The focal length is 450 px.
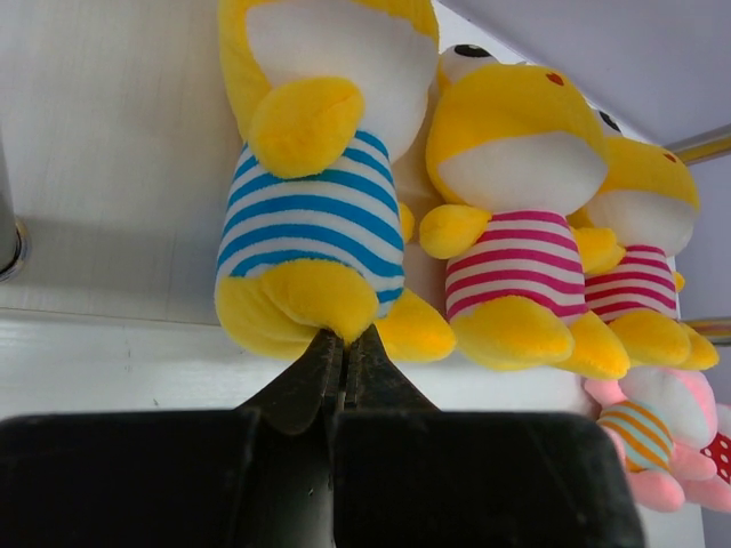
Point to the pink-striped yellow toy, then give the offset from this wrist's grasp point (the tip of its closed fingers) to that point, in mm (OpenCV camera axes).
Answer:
[509, 247], offset (78, -33, 78)

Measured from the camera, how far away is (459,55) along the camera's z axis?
263 mm

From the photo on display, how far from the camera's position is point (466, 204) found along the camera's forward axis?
0.240m

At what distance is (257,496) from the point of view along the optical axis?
0.041m

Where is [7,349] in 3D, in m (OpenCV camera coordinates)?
(-0.162, 0.031, 0.198)

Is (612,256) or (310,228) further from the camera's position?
(612,256)

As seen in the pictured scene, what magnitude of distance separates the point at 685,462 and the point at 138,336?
498 millimetres

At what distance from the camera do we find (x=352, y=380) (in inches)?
3.65

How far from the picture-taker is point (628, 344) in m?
0.289

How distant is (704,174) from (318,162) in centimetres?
78.9

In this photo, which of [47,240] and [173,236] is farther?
[173,236]

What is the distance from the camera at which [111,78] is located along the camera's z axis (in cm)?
17.9

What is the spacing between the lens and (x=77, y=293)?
0.163 meters

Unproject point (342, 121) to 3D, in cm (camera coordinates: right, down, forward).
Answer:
(-0.9, -5.2, 14.6)

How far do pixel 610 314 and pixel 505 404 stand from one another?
0.452ft

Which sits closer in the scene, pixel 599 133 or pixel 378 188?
pixel 378 188

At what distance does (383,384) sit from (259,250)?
0.071 metres

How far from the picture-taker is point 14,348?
0.199 meters

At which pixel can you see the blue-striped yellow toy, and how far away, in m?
[308, 217], 0.144 m
